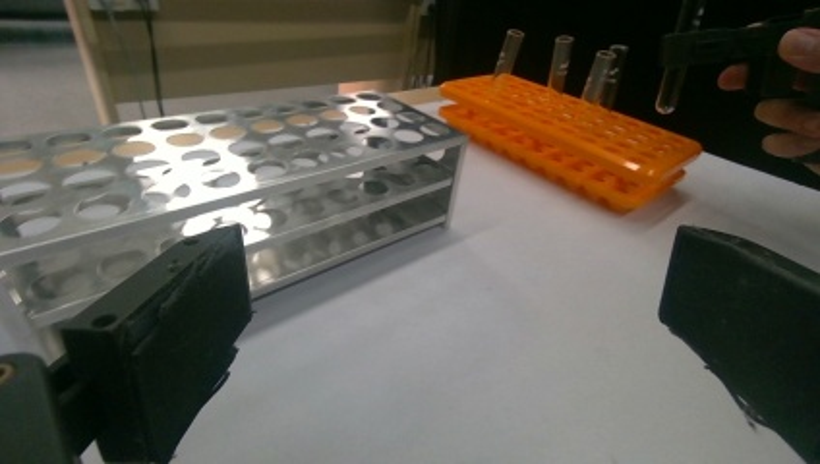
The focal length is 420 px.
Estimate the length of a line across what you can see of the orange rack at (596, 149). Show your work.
Real size ≈ 23.7 cm
Edge pixels: (445, 97), (673, 183)
Size in pixels = √((673 − 445)² + (183 − 97)²) = 244 px
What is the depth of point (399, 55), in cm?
185.3
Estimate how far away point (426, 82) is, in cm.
189.3
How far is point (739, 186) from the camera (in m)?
0.449
